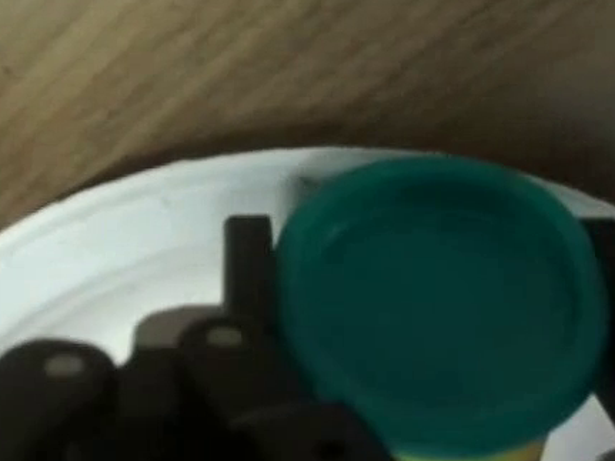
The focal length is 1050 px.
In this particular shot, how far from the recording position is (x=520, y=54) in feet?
0.610

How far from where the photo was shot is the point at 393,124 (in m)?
0.194

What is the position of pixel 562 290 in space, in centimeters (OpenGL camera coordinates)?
(3.7, -0.8, -15.8)

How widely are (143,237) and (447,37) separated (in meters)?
0.065

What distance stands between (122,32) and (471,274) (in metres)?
0.077

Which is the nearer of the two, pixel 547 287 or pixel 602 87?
pixel 547 287

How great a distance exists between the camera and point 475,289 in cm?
15.9

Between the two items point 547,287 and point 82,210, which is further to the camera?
point 82,210

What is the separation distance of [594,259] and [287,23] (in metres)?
0.067

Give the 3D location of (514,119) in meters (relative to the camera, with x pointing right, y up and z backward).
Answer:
(0.037, 0.020, -0.192)

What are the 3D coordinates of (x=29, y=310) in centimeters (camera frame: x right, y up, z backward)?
(-5.2, -1.5, -19.2)

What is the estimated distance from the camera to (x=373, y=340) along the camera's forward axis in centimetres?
15.4

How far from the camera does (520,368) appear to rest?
15.1 centimetres

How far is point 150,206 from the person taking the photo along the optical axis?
0.614ft

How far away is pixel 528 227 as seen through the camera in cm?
16.2

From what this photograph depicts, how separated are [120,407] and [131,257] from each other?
0.073 m

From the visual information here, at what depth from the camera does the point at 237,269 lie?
0.146 metres

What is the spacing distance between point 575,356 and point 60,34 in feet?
0.344

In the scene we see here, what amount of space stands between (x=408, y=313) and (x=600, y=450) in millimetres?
80

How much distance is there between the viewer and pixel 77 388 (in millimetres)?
113

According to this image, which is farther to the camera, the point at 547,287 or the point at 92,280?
the point at 92,280
